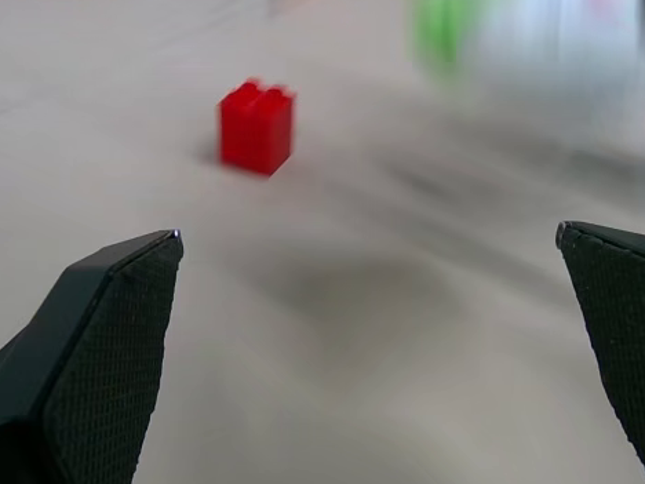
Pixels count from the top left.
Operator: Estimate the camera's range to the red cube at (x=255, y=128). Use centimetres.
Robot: It's 26.9 cm away.
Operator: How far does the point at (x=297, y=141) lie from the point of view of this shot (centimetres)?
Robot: Looks like 31.4 cm.
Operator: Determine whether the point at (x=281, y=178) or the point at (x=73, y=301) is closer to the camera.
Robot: The point at (x=73, y=301), by the look of it.
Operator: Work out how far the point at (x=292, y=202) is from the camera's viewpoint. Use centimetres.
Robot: Estimated at 26.9 cm.
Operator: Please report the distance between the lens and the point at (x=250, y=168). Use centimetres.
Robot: 28.5 cm or so.
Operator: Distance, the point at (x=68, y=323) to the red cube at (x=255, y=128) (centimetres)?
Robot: Roughly 21.3 cm.
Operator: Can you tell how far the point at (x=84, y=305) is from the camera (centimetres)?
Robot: It's 6.8 cm away.
